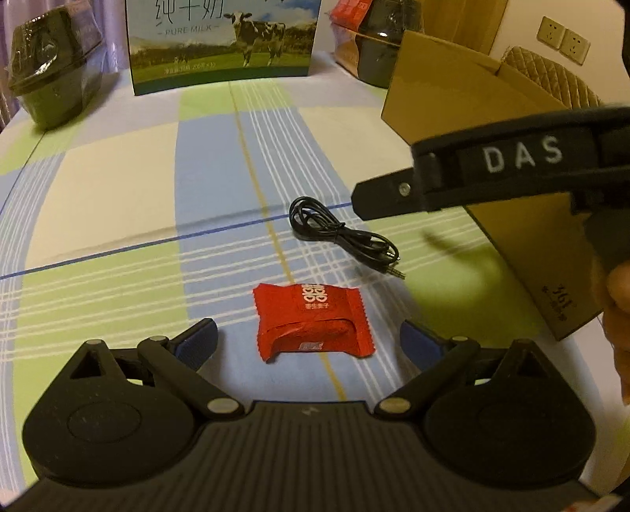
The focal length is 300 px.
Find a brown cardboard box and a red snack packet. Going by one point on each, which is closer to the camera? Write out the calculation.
Brown cardboard box: pixel (445, 88), depth ≈ 24.1 cm
Red snack packet: pixel (300, 317), depth ≈ 15.2 cm
Compare the depths: 15.2 < 24.1
Closer: red snack packet
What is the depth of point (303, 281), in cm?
19.6
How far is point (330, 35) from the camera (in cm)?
50.9
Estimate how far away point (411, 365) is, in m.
0.166
